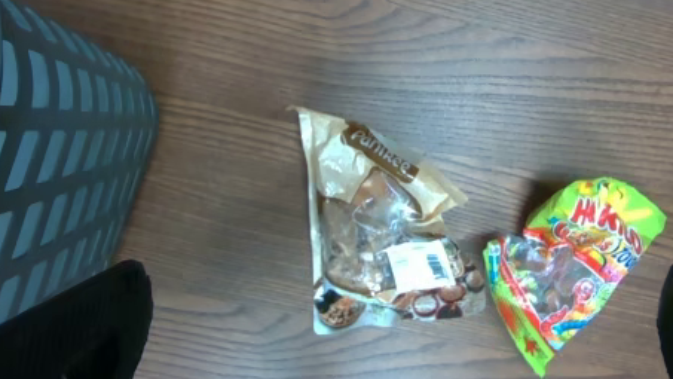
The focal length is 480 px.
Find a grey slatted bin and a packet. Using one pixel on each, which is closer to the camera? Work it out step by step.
Grey slatted bin: pixel (37, 107), depth ≈ 21.0 cm
Packet: pixel (556, 268), depth ≈ 40.1 cm
Compare the depths: 21.0 < 40.1
Closer to the camera: grey slatted bin
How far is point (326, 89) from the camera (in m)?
0.425
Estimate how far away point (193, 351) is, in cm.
41.3
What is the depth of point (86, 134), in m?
0.264
